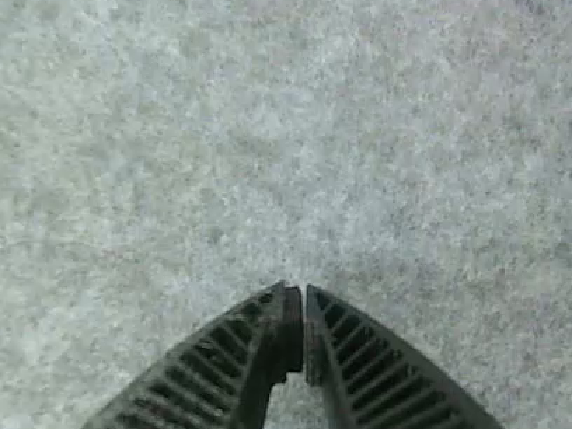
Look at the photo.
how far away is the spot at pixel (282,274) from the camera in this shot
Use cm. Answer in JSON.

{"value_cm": 13.4}

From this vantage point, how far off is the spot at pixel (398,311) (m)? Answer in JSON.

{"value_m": 0.135}

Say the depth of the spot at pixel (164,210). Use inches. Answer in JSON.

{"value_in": 5.3}

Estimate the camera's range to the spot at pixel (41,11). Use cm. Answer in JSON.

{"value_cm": 13.7}

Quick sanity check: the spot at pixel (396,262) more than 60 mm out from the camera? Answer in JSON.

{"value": true}

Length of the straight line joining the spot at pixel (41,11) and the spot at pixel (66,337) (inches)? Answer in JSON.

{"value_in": 2.6}

